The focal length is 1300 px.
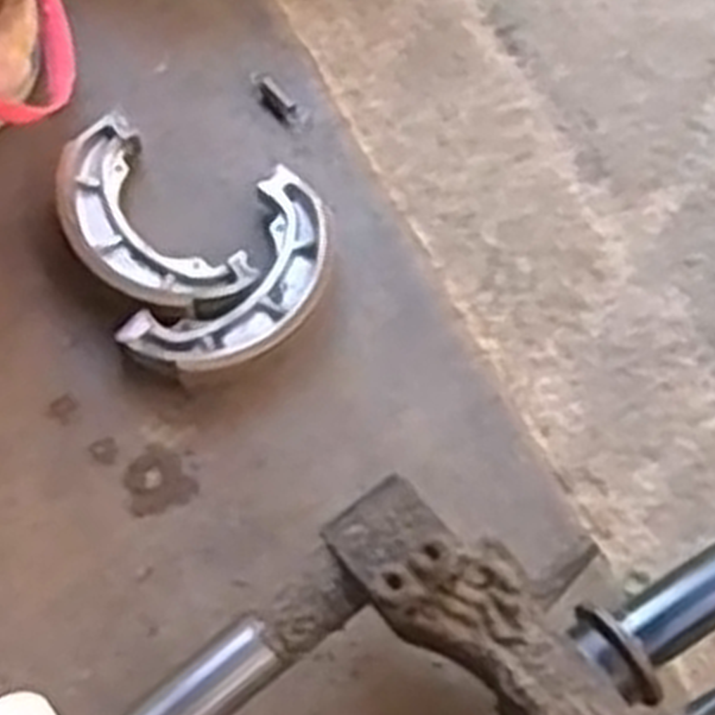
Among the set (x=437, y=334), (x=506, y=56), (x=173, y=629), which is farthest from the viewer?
(x=506, y=56)

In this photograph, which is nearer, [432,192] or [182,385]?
[182,385]

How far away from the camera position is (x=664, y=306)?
0.591 m

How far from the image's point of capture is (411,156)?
604mm

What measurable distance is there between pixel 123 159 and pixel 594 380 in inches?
9.04

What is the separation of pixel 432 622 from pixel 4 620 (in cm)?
17.6

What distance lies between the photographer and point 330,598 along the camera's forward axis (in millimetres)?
451

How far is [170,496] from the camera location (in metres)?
0.532

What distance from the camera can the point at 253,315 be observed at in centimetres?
54.4

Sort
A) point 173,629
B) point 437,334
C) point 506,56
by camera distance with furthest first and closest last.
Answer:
1. point 506,56
2. point 437,334
3. point 173,629

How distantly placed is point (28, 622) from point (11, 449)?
74 mm

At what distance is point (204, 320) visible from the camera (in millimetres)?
542

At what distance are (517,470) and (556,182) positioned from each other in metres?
0.148

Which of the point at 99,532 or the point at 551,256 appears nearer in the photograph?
the point at 99,532

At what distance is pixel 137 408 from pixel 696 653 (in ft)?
0.803

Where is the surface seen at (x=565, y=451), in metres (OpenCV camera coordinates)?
(0.087, 0.039, 0.556)

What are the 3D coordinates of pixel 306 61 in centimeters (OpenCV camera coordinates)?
(-2.4, -14.3, 61.8)

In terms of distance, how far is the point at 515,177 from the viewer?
60.8cm

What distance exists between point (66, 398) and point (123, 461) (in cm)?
3.9

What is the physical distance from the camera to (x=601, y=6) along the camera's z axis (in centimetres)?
65.8

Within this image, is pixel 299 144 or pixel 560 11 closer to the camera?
pixel 299 144

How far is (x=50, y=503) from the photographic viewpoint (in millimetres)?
530

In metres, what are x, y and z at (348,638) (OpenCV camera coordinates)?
(-0.004, 0.109, 0.510)
